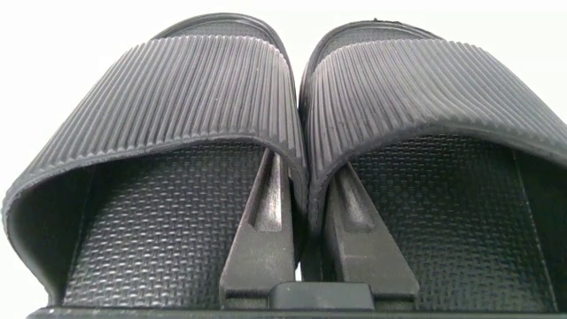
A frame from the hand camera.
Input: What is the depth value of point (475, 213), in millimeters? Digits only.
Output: 105
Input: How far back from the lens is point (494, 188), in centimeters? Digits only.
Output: 11
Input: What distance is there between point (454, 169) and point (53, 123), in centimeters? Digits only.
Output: 26
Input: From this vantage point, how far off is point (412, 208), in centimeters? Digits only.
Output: 11
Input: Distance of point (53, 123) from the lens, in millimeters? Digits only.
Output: 216
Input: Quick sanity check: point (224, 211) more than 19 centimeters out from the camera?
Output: no
